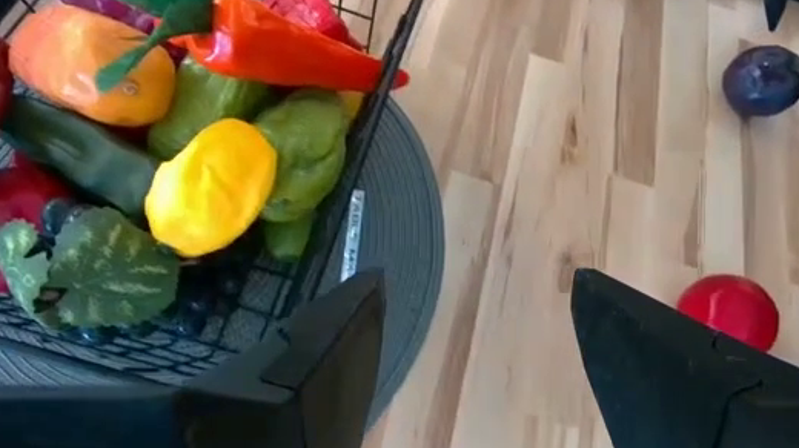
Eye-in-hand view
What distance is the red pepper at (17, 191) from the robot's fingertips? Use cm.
My estimate: 26.1cm.
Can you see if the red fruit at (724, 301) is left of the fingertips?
Nope.
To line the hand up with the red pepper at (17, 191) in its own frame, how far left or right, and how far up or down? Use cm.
Shift 22.2cm to the left and 2.1cm down.
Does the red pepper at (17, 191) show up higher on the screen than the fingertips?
Yep.
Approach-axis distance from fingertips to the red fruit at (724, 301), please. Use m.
It's 0.206m.
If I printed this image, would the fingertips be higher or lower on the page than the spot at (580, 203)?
In the image, the fingertips appear lower than the spot at (580, 203).
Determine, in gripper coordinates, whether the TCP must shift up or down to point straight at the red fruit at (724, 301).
It's down.
